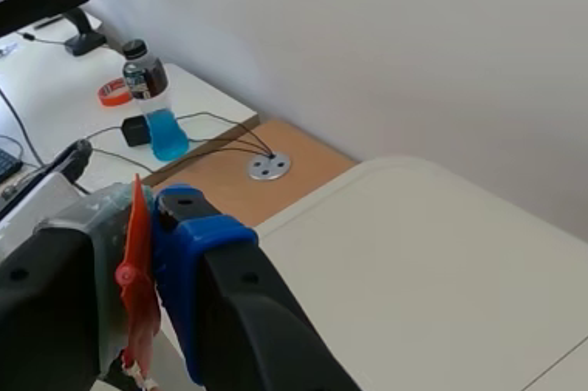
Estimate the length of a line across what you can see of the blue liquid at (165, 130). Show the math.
Physical span ≈ 9.6 cm
Edges: (158, 109), (174, 158)
Span in pixels = √((174 - 158)² + (158 - 109)²) = 52 px
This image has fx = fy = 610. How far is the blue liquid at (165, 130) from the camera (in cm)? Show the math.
Depth = focal length × physical span / span in pixels = 610 × 9.6 / 52 = 112.6 cm
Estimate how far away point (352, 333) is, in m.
0.480
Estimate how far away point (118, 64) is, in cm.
150.4
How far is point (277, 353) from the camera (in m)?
0.074
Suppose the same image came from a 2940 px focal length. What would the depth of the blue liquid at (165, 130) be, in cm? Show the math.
Depth = focal length × physical span / span in pixels = 2940 × 9.6 / 52 = 542.8 cm
